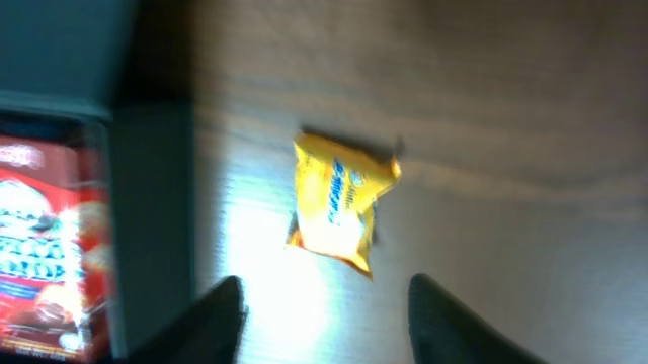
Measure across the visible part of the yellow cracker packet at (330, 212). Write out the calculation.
True span ≈ 6.3 cm
Opposite edges: (319, 253), (350, 149)
Span in the image = √((350 − 319)² + (253 − 149)²) = 109 px
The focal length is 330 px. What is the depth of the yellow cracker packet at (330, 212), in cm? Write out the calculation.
Distance = focal length × true span / span in the image = 330 × 6.3 / 109 = 19.1 cm
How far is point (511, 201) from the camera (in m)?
0.204
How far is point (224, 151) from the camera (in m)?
0.204
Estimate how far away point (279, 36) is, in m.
0.183
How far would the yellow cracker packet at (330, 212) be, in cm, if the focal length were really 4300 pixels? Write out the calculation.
Distance = focal length × true span / span in the image = 4300 × 6.3 / 109 = 248.5 cm
